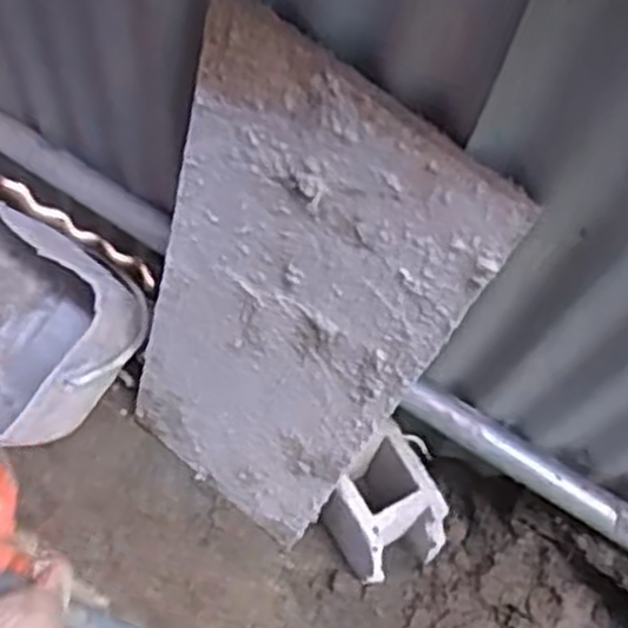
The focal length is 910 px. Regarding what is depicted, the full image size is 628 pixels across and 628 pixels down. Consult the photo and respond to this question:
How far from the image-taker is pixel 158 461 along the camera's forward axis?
138.7 centimetres

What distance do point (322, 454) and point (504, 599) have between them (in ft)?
1.198

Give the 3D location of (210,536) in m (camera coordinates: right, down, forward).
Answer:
(-0.157, 0.337, 1.351)

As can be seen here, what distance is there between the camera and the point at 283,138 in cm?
82.4

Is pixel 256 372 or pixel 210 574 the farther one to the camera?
pixel 210 574

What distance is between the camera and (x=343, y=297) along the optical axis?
36.14 inches

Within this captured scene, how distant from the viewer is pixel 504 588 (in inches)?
49.65

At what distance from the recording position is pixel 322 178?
2.696 feet

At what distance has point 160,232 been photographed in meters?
1.214

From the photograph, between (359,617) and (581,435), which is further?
(359,617)

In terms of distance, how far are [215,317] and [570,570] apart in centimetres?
61.5

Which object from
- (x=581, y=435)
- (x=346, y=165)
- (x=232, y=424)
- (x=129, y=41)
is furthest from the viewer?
(x=232, y=424)

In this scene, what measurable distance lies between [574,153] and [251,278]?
38.8 cm

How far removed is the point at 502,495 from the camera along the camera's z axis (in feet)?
4.241

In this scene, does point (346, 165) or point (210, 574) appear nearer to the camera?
point (346, 165)

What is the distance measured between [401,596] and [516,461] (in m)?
0.328

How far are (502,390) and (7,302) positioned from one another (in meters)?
0.770

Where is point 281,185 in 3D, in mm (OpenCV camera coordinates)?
(-31, -119, 867)

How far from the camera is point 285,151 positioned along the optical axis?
833 millimetres

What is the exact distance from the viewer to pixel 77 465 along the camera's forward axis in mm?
1361

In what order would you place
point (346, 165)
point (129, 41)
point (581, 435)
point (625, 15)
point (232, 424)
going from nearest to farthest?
point (625, 15) → point (346, 165) → point (129, 41) → point (581, 435) → point (232, 424)

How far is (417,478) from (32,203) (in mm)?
808

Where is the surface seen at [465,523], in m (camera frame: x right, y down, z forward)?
(0.219, 0.303, 1.300)
